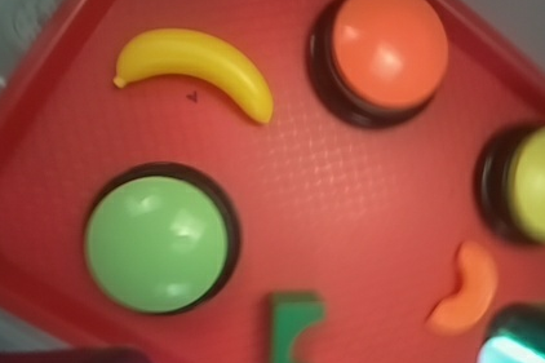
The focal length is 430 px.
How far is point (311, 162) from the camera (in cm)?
26.1
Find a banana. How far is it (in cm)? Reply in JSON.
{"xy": [163, 51], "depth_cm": 21.6}
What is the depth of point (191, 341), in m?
0.251
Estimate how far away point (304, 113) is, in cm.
25.8
